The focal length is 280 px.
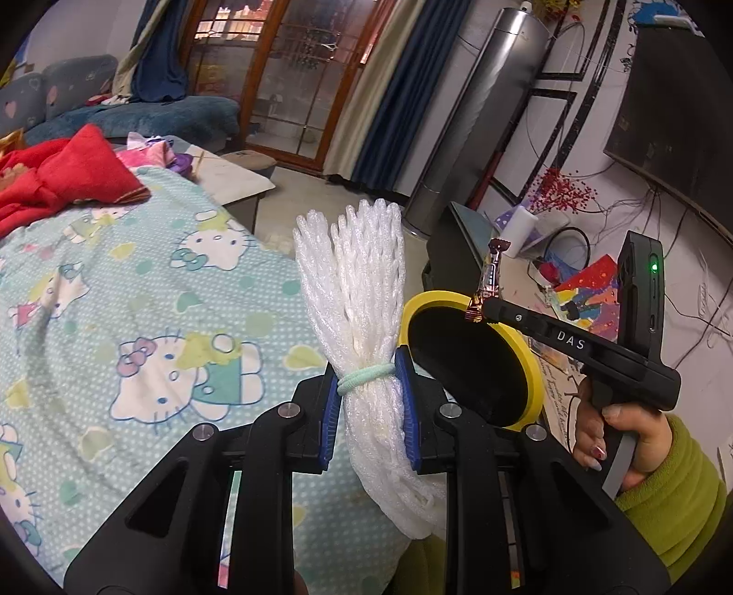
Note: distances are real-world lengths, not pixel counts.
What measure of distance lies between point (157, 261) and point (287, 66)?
2.336 m

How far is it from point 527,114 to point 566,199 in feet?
3.423

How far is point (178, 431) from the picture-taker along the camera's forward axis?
5.55 inches

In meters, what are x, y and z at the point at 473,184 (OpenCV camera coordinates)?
(0.725, -0.727, 1.714)

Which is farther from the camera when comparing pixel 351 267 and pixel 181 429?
pixel 181 429

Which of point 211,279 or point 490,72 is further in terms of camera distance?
point 490,72

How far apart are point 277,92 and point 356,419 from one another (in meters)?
2.534

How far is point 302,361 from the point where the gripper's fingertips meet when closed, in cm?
11.0

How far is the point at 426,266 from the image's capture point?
147.1 centimetres

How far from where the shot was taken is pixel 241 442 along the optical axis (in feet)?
0.213

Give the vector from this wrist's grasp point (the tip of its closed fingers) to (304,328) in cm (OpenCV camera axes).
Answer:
(-5.5, -0.2, 11.8)

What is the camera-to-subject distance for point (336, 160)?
191.9 cm

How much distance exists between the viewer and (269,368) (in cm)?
21.0

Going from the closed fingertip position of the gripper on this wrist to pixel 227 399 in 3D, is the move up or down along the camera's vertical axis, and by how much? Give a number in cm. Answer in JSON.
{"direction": "down", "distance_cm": 4.4}

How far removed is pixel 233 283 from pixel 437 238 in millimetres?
1188

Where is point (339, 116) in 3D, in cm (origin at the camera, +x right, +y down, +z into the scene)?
(-20.6, -136.3, 188.6)

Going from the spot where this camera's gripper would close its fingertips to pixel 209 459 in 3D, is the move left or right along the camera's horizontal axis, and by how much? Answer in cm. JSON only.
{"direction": "left", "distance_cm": 3.8}

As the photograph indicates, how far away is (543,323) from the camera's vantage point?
163 mm

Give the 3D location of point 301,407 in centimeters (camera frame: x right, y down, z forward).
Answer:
(-1.9, 3.4, 7.6)

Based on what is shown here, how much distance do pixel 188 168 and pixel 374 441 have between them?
2.483 ft

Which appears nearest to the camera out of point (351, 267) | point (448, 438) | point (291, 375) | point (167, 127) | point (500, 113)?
point (448, 438)

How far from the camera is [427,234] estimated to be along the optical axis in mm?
1859

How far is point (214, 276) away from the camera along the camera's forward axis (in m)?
0.257

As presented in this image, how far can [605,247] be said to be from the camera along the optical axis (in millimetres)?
728

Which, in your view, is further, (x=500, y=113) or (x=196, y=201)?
(x=500, y=113)

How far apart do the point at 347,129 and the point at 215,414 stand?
2.008 meters

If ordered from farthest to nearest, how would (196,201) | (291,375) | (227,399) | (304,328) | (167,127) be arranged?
(167,127) > (196,201) > (304,328) > (291,375) > (227,399)
